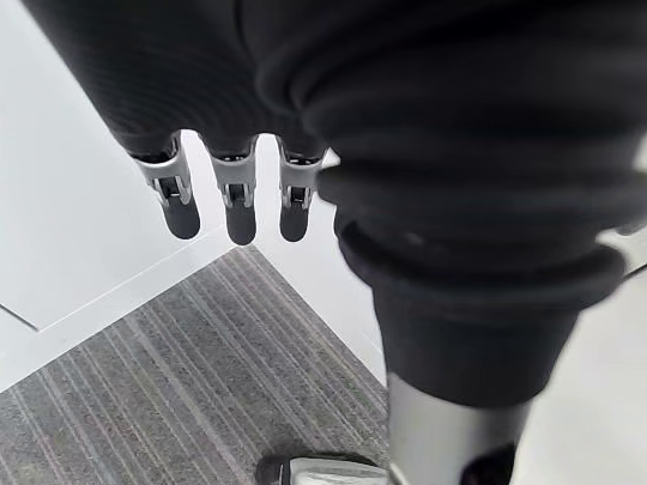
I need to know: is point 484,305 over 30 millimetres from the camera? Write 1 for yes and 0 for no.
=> 1
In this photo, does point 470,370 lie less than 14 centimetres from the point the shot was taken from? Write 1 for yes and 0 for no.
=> 1
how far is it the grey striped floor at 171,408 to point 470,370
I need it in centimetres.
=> 59.6 centimetres.
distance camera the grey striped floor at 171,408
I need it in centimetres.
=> 54.3 centimetres.
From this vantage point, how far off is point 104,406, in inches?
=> 21.0 inches.
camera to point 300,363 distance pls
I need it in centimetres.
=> 60.0 centimetres.
